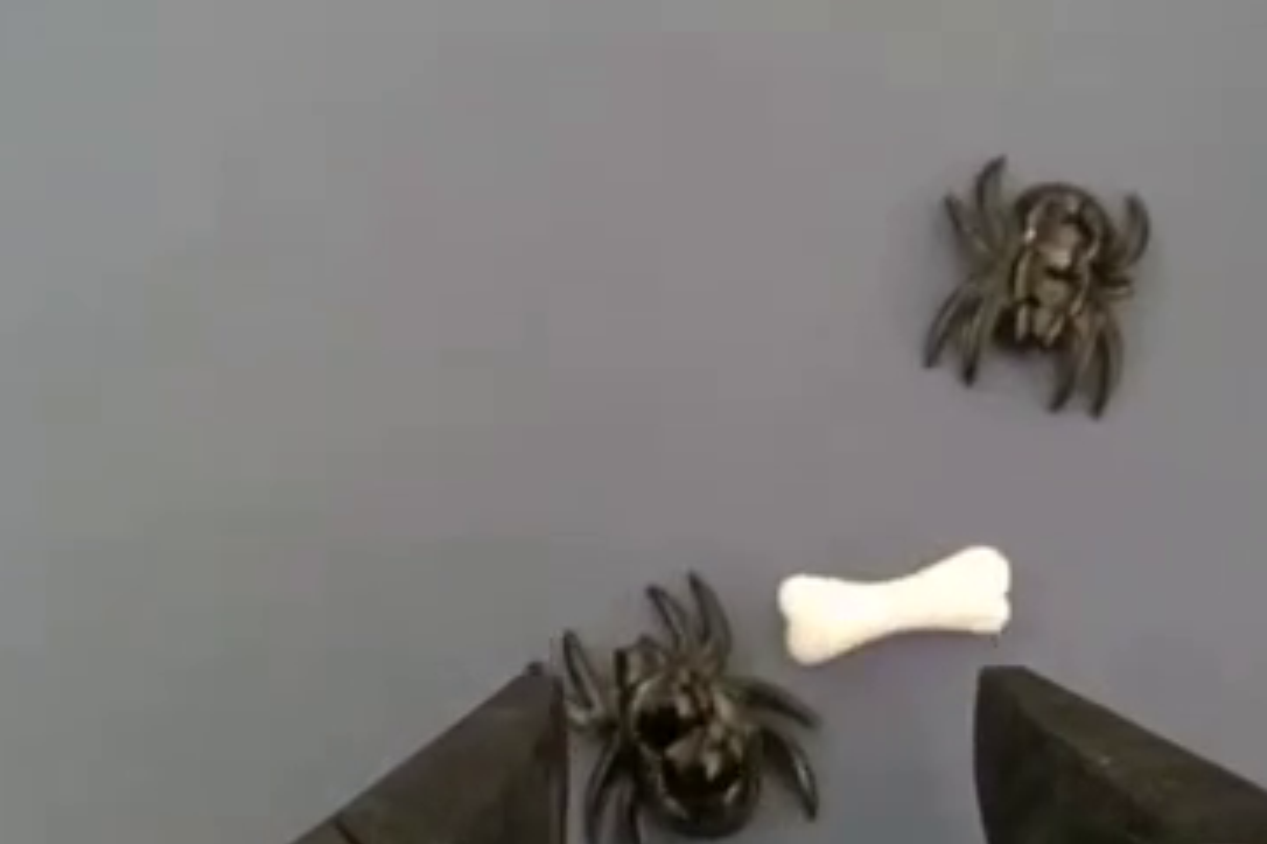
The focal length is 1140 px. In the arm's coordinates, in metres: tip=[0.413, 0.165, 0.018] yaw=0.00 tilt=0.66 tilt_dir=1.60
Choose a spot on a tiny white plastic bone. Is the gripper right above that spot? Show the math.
Tiny white plastic bone: at (897, 604)
Going straight down, the gripper lands at: (761, 757)
Error right in the image: about 0.015 m
Error up in the image: about 0.016 m
Image right, in the arm's axes = (cos(yaw), sin(yaw)) = (cos(0.00), sin(0.00)) = (1.000, 0.000)
Image up, in the arm's axes = (-sin(yaw), cos(yaw)) = (0.000, 1.000)
Move = error right * image right + error up * image up = 0.015 * (1.000, 0.000) + 0.016 * (0.000, 1.000) = (0.015, 0.016) m
Target = tip + move = (0.413, 0.165) + (0.015, 0.016) = (0.428, 0.181) m
Length of the move = sqrt(0.015^2 + 0.016^2) = 0.022 m
Lined up (within 0.02 m)? 0.022 >= 0.02, so no
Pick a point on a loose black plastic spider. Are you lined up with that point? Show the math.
Loose black plastic spider: at (687, 733)
Going straight down, the gripper lands at: (761, 757)
Error right in the image: about -0.008 m
Error up in the image: about 0.002 m
Image right, in the arm's axes = (cos(yaw), sin(yaw)) = (cos(0.00), sin(0.00)) = (1.000, 0.000)
Image up, in the arm's axes = (-sin(yaw), cos(yaw)) = (0.000, 1.000)
Move = error right * image right + error up * image up = -0.008 * (1.000, 0.000) + 0.002 * (0.000, 1.000) = (-0.008, 0.002) m
Target = tip + move = (0.413, 0.165) + (-0.008, 0.002) = (0.405, 0.167) m
Length of the move = sqrt((-0.008)^2 + 0.002^2) = 0.008 m
Lined up (within 0.02 m)? 0.008 < 0.02, so yes
